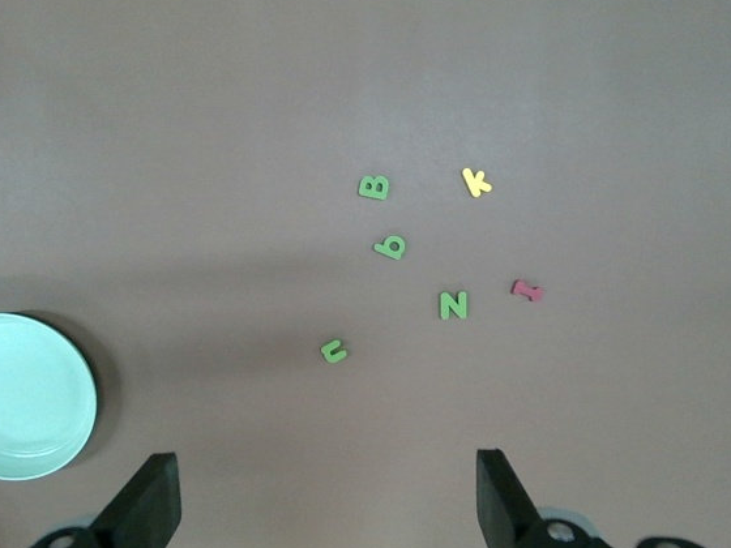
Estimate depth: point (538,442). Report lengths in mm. Around 612mm.
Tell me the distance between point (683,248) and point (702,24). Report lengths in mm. Around 243mm, point to point.
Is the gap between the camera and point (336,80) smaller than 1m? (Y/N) Y.
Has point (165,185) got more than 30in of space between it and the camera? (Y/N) N.
